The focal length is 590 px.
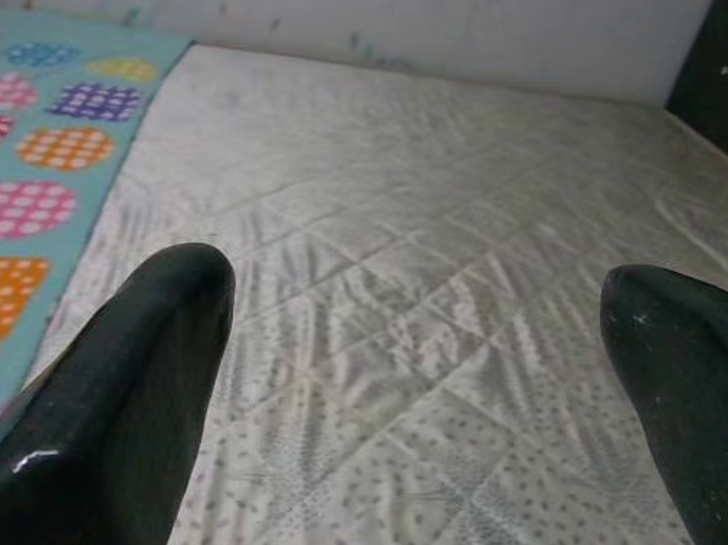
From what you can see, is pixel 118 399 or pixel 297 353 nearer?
pixel 118 399

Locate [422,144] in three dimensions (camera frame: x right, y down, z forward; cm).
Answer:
(10.8, -23.5, 106.4)

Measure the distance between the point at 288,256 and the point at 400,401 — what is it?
250 millimetres

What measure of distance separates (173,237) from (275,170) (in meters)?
0.230

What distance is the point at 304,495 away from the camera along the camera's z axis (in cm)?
48.5

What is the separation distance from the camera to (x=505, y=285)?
760 mm

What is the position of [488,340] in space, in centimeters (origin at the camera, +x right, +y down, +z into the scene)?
(14.3, 7.7, 66.9)

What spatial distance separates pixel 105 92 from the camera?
1.005 m

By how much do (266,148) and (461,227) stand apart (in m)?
0.344

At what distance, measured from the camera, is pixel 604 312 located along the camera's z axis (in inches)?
4.13

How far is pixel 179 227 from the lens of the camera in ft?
2.442

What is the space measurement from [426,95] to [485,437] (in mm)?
898

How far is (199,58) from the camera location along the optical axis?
47.67 inches

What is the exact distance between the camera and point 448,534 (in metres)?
0.477

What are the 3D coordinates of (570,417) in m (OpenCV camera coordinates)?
(0.210, 0.148, 0.595)

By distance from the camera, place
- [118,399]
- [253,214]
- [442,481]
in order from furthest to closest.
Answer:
[253,214]
[442,481]
[118,399]

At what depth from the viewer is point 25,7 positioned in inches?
48.84

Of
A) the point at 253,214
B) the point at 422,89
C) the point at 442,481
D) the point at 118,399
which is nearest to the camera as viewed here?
the point at 118,399

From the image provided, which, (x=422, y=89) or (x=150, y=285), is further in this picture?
(x=422, y=89)

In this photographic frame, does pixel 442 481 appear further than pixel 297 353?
No

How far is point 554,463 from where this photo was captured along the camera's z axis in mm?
546

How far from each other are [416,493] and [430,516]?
22mm

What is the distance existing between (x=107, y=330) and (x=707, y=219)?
1.155m
